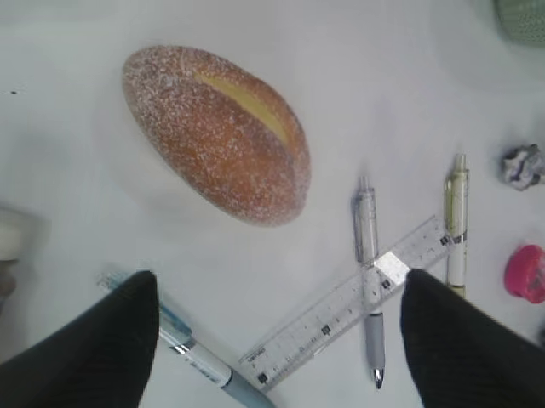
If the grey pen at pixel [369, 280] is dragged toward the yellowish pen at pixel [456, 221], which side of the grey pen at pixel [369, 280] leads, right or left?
right
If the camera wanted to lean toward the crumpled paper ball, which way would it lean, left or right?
right
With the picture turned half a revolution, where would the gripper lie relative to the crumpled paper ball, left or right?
right
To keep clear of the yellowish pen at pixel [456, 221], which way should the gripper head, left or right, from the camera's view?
left
